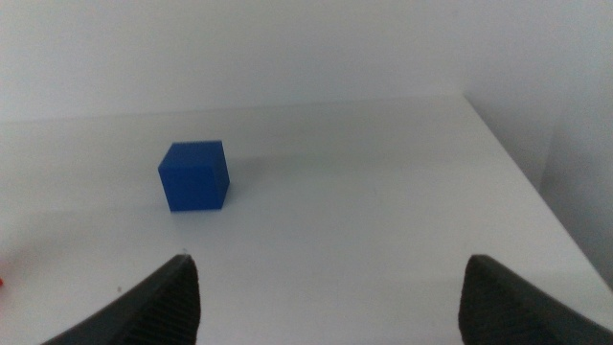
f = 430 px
Please determine how far apart the blue cube at column 194, row 176 and the surface at column 521, row 229 are. Measure in millimetres. 294
Does the surface at column 339, row 238 lie farther from the camera than the surface at column 137, row 19? No.
What is the Euclidean distance between the surface at column 485, row 93 and the surface at column 339, row 238 in millimetres? 377
From this vantage point, how far off is the blue cube at column 194, row 176 in millimetres? 405
is the surface at column 26, row 246 closer than 180 mm to the camera No.
How far off is the surface at column 485, row 93 from whoever took this picture in millimetres? 623
How far is it from the surface at column 376, row 256 over to the surface at column 137, row 19 in millimetres? 442
